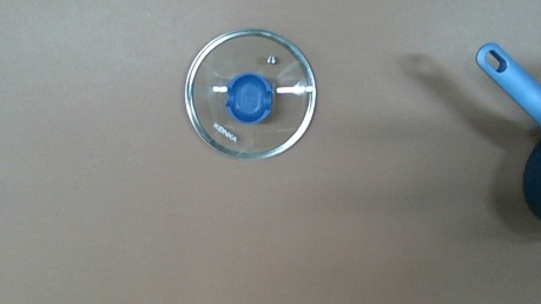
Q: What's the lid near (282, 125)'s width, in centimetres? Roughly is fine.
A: It's about 18 centimetres across.
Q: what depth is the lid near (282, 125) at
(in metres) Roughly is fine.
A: Roughly 0.62 metres from the viewpoint.
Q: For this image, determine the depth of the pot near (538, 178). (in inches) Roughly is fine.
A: 23 inches, roughly.
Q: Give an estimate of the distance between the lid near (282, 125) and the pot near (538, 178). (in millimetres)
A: Around 342 millimetres.
